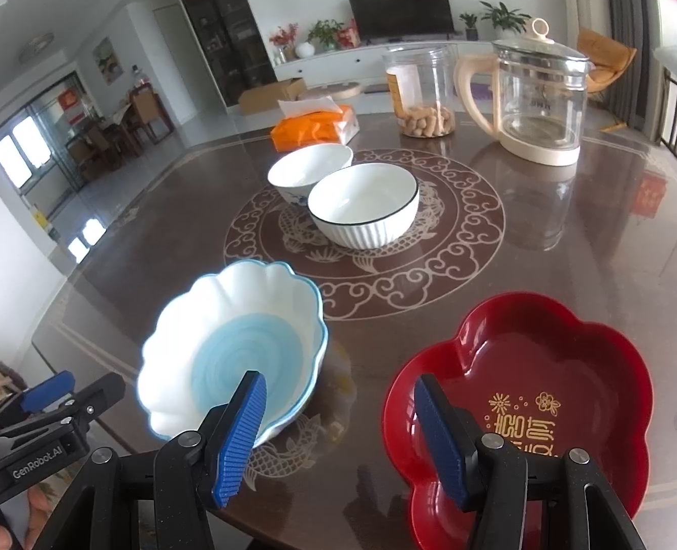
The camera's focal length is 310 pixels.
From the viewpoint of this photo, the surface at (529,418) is 16.1 cm away.
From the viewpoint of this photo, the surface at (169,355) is 25.7 cm away.
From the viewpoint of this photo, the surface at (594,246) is 26.0 cm away.
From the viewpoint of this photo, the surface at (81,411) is 11.9 cm away.
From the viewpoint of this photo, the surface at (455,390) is 18.9 cm away.
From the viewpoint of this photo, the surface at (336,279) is 31.6 cm away.
